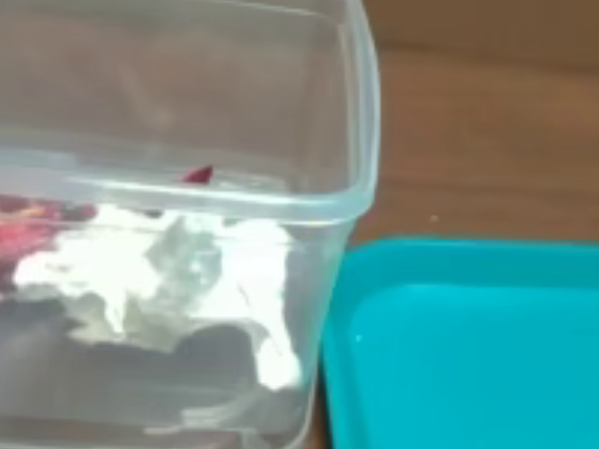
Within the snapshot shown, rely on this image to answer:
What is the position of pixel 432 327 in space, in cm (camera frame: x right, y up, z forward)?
(5.4, -4.1, 38.5)

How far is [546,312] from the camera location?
40.1 centimetres

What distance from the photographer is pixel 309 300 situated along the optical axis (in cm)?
28.7

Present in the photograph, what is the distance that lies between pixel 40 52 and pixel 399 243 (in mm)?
172

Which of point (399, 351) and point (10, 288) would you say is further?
point (399, 351)

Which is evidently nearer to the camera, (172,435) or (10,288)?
(10,288)

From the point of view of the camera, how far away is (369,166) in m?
0.27

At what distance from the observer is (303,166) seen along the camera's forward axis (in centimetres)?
42.3

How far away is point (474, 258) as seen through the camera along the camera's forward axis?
1.341 feet

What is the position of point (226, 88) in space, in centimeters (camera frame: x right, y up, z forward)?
(-3.1, 6.0, 42.7)

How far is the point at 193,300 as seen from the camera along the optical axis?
0.28 meters

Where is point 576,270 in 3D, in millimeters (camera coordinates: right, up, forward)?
(122, -20, 418)

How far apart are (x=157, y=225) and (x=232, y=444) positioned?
8.4 cm

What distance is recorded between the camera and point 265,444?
31.3 centimetres

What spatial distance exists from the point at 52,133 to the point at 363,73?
180mm

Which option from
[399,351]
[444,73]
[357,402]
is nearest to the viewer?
[357,402]

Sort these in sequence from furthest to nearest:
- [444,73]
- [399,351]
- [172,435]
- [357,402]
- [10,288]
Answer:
[444,73] → [399,351] → [357,402] → [172,435] → [10,288]

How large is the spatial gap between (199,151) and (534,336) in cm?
17.1

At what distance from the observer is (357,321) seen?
15.08 inches

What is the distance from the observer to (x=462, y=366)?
36.9cm

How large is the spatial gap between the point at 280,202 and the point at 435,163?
0.25 meters

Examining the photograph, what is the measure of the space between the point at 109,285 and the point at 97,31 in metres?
0.17
